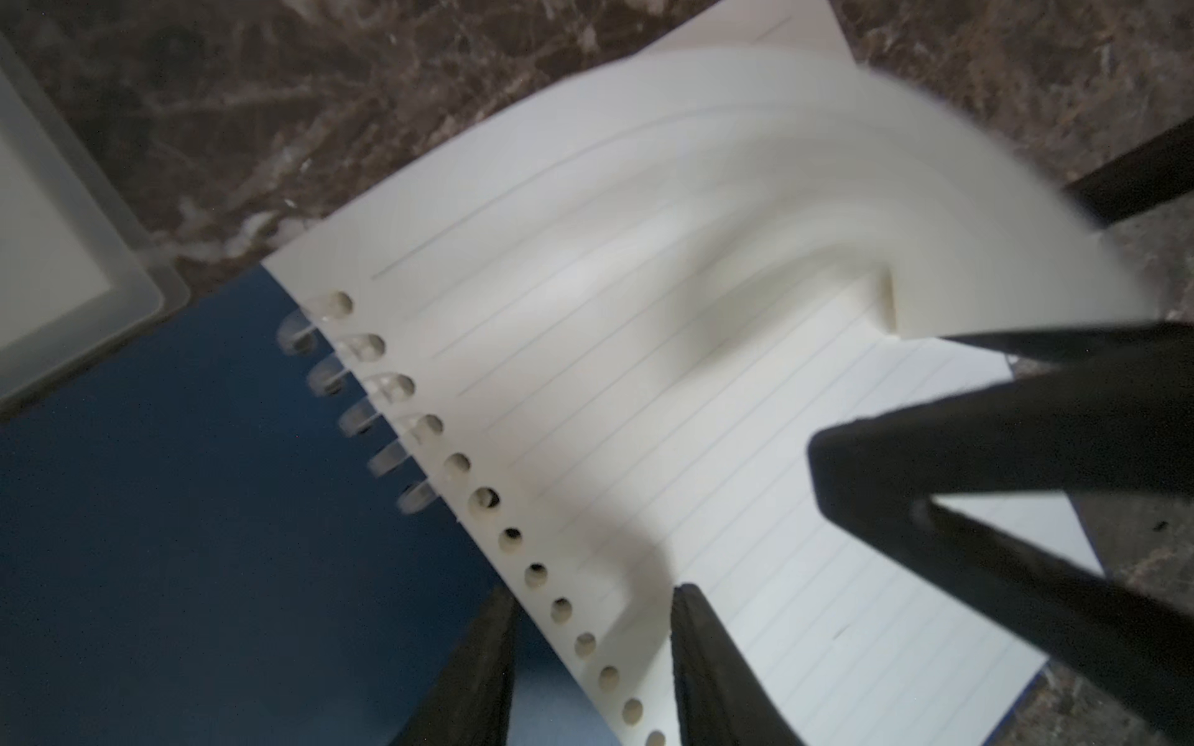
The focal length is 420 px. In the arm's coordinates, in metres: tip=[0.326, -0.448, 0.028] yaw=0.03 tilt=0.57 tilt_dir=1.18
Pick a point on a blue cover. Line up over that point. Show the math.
Blue cover: at (230, 599)
Spot straight below the gripper: (591, 604)
Error right in the image ≈ -0.073 m
Error up in the image ≈ 0.008 m
Image right, in the arm's axes = (cos(yaw), sin(yaw)) = (cos(0.03), sin(0.03)) = (1.000, 0.030)
Image up, in the arm's axes = (-sin(yaw), cos(yaw)) = (-0.030, 1.000)
Move = error right · image right + error up · image up = -0.073 · (1.000, 0.030) + 0.008 · (-0.030, 1.000) = (-0.073, 0.006) m
Goal = tip + move = (0.326, -0.448) + (-0.073, 0.006) = (0.253, -0.442) m
Length of the move = √((-0.073)² + 0.006²) = 0.073 m
Lined up before moving (within 0.02 m)? 0.073 ≥ 0.02, so no
